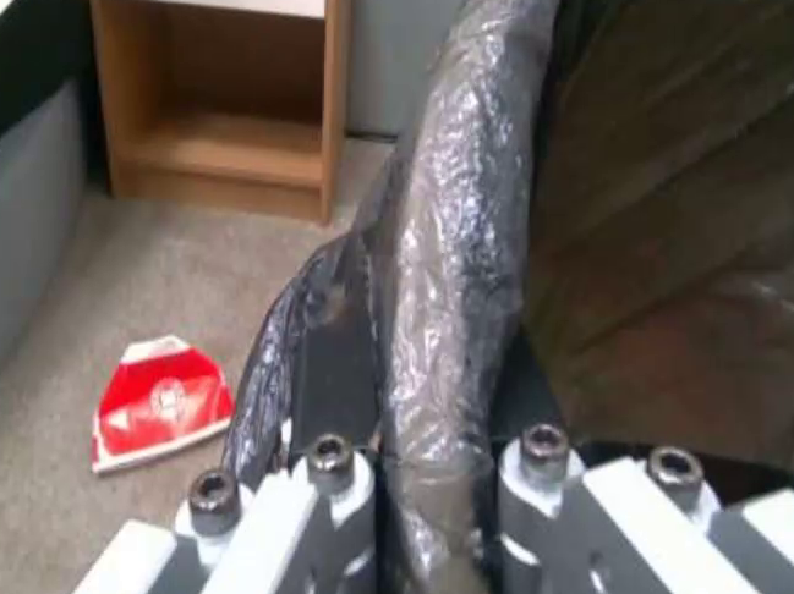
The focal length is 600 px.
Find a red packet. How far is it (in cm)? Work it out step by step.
Position in the image: (168, 399)
Endpoints: (95, 417), (221, 375)
Apparent span = √((221 - 95)² + (417 - 375)²) = 133 px
Real span ≈ 14.5 cm
Depth = focal length × real span / apparent span = 600 × 14.5 / 133 = 65.4 cm
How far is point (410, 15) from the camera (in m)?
1.21
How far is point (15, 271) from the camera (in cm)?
73.5
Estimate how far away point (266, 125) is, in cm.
118.5
